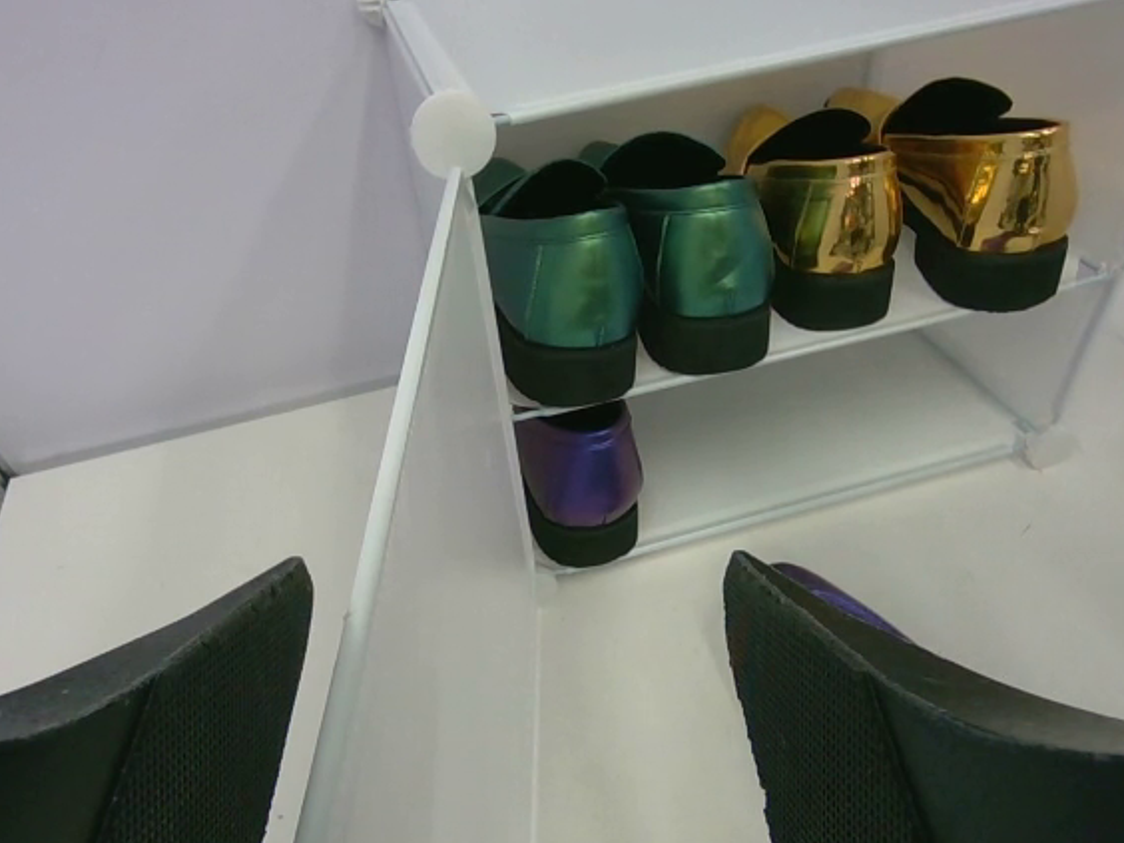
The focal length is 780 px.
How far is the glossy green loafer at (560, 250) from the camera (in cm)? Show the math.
True size: about 13.8 cm
Edge pixels: (547, 165), (586, 403)
Size in the image = sqrt((586 - 547)^2 + (403 - 165)^2) = 241 px
Depth = focal length * true size / size in the image = 780 * 13.8 / 241 = 44.7 cm
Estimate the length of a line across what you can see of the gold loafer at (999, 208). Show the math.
True size: about 15.4 cm
Edge pixels: (930, 83), (1048, 296)
Size in the image = sqrt((1048 - 930)^2 + (296 - 83)^2) = 244 px
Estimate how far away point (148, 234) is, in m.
0.631
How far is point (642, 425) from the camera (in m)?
0.653
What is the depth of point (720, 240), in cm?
42.2
